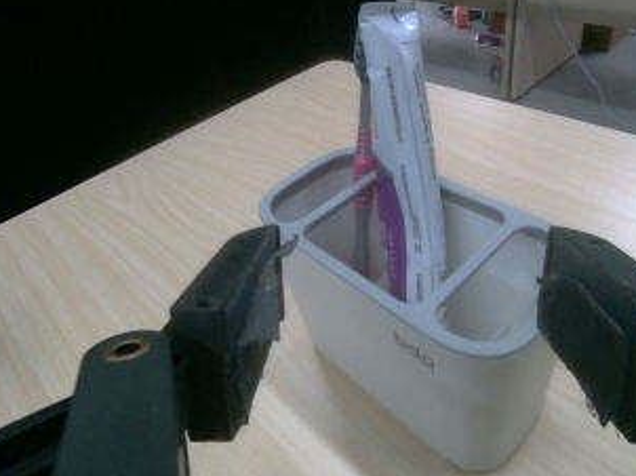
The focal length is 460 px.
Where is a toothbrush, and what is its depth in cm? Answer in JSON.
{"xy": [363, 167], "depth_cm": 24.7}
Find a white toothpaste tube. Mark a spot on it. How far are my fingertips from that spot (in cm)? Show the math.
Where the fingertips would meet: pixel (406, 251), depth ≈ 11.2 cm
White toothpaste tube: pixel (409, 199), depth ≈ 21.9 cm
Ahead = object depth - fingertip depth = 21.9 - 11.2 = 10.7 cm
Right of the fingertips ≈ 1.0 cm
Down from the fingertips ≈ -1.9 cm
Total distance = sqrt(ahead^2 + right^2 + down^2) = sqrt(10.7^2 + 1.0^2 + (-1.9)^2) = 10.9 cm
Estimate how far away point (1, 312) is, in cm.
35.7
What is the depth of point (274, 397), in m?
0.276
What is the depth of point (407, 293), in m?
0.239
